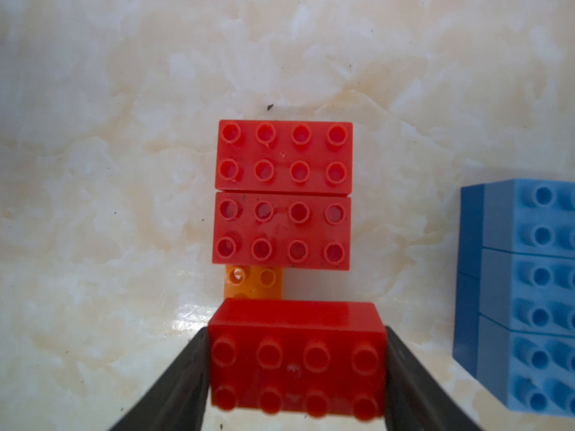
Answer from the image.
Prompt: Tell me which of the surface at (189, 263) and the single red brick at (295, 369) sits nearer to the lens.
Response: single red brick at (295, 369)

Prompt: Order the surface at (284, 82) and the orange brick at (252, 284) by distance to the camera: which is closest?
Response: orange brick at (252, 284)

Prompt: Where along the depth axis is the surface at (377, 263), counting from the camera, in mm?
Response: 147

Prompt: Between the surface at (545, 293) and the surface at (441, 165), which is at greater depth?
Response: surface at (441, 165)

